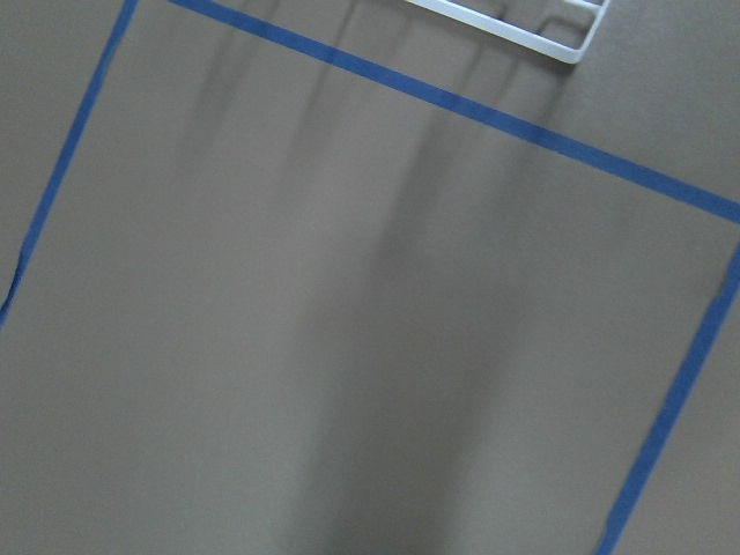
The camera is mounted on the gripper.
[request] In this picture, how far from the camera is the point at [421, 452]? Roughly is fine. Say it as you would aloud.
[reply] Thirty-one centimetres.
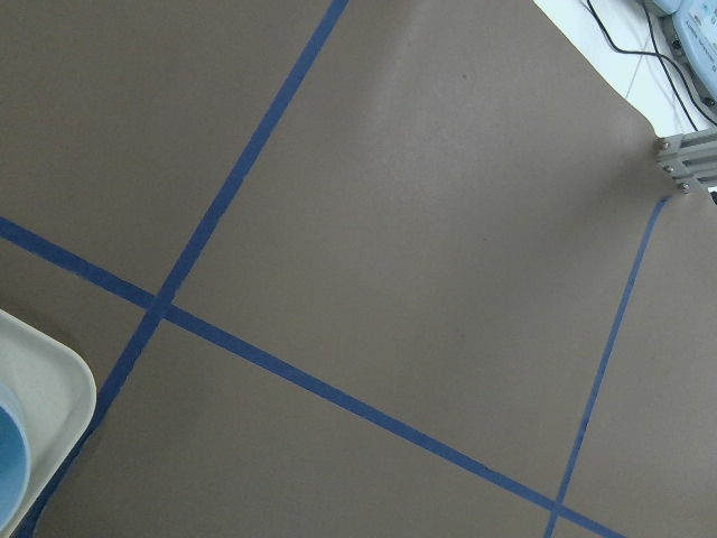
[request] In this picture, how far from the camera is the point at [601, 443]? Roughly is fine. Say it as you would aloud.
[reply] Fifty-one centimetres.
